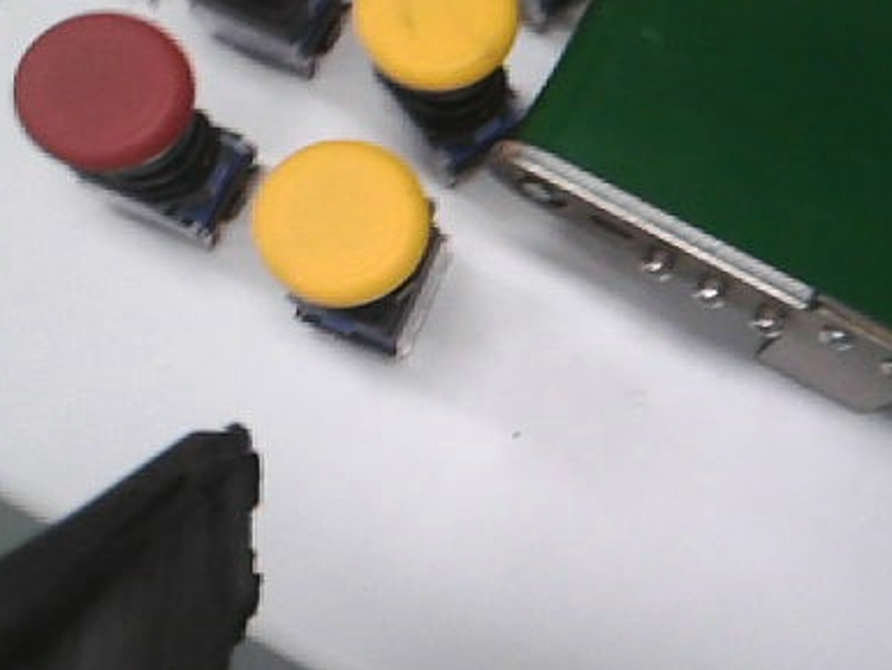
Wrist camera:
If the red button at (103, 86) were in the middle of the frame, which direction, left or right, would the camera turn to put the yellow button at (344, 207) there instead? -> right
After turning the picture upside down, would the red button at (103, 86) end up nearer the top edge than the yellow button at (344, 207)? -> no
If this photo were mirrored horizontally, would the yellow button at (344, 207) appear to the right or left of the red button at (103, 86)? -> left
